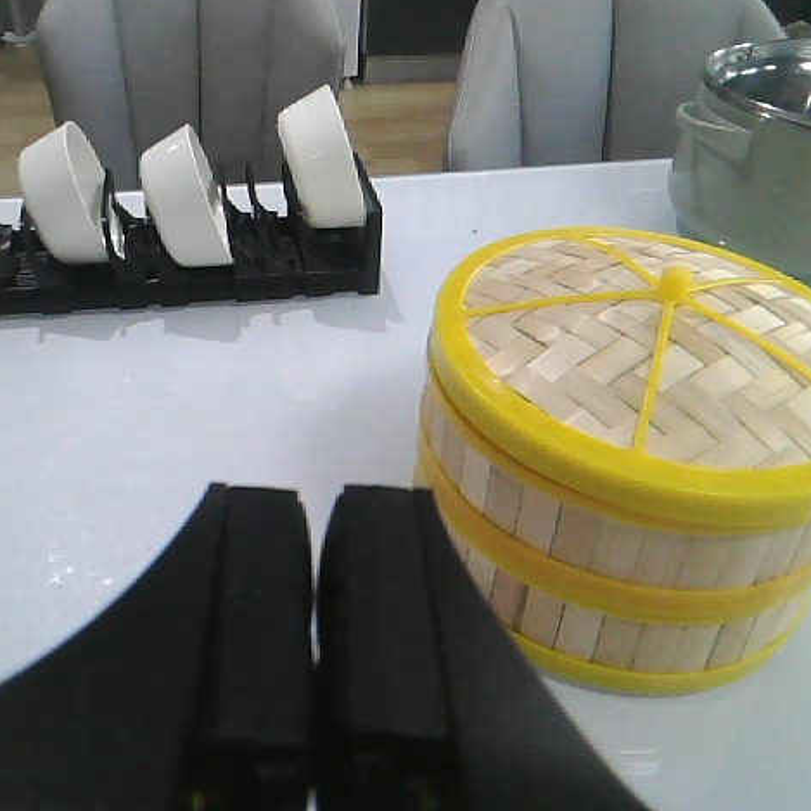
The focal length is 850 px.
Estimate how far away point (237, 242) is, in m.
0.73
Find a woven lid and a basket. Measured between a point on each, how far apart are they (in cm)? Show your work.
Woven lid: pixel (668, 377), depth: about 37.4 cm
Basket: pixel (645, 408), depth: about 36.3 cm
Gap across the image: about 1.9 cm
Depth gap = 37.4 - 36.3 = 1.1 cm
Distance = sqrt(gap across the image^2 + depth gap^2) = sqrt(1.9^2 + 1.1^2) = 2.2 cm
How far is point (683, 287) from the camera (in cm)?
41.0
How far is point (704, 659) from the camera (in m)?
0.40
